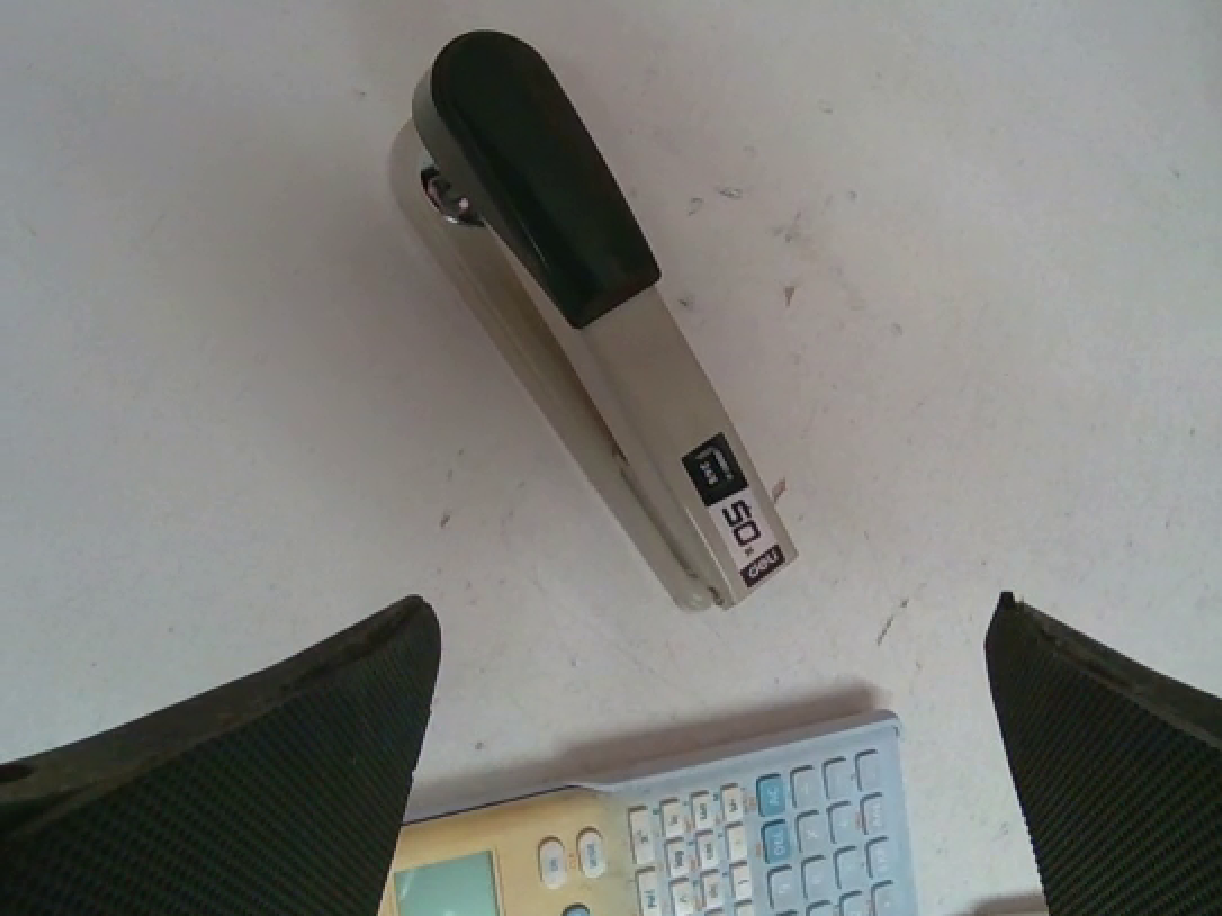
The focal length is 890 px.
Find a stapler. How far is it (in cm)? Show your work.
Location: (586, 334)
Edges: (431, 65), (748, 594)
Size in the image = sqrt((748 - 431)^2 + (594 - 65)^2) = 617 px
Actual size: about 14.0 cm
Distance from the camera = focal length * actual size / size in the image = 890 * 14.0 / 617 = 20.2 cm
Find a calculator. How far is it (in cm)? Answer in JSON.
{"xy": [678, 896], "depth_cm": 23.4}
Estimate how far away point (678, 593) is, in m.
0.253
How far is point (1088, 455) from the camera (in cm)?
31.7
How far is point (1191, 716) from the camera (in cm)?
9.4
